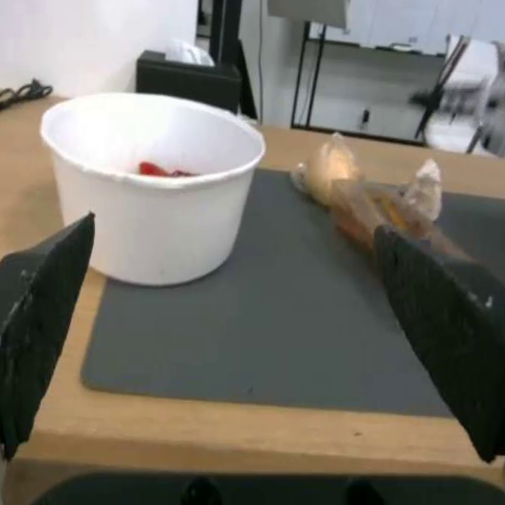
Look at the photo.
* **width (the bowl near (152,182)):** 18.3 centimetres
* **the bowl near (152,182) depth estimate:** 28.9 centimetres
